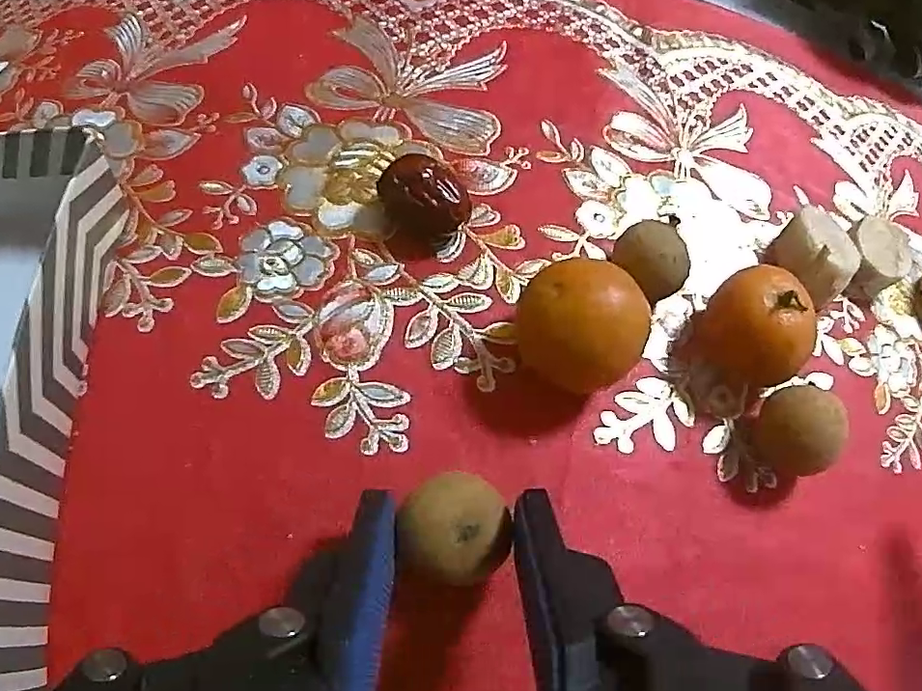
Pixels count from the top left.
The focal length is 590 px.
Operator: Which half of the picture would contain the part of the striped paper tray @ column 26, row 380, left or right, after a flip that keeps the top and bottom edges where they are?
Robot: Right.
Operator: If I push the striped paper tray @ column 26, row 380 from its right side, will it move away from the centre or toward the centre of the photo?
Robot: Away from the centre.
